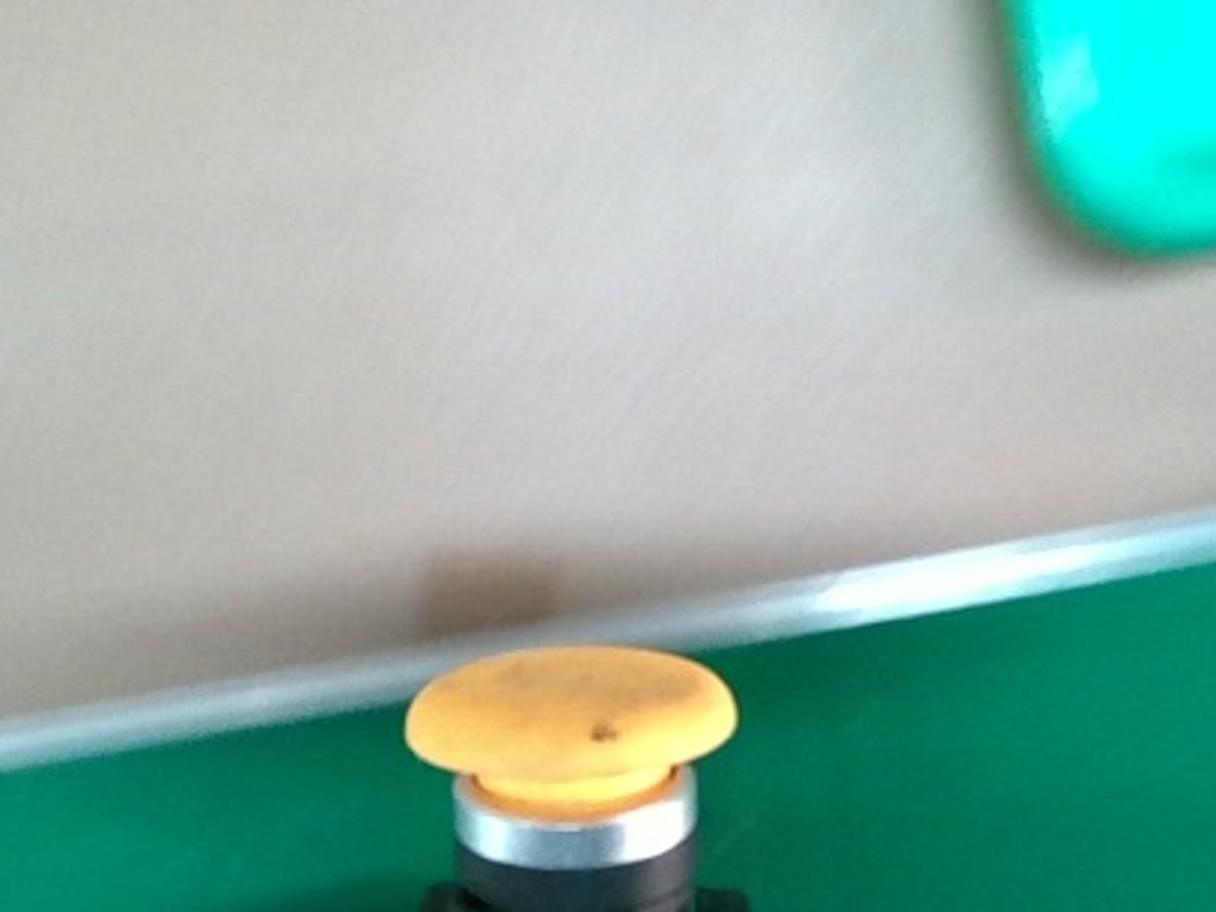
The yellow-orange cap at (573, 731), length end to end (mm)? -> It's about 38 mm long.
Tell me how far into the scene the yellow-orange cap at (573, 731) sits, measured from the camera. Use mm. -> I'd say 135 mm.
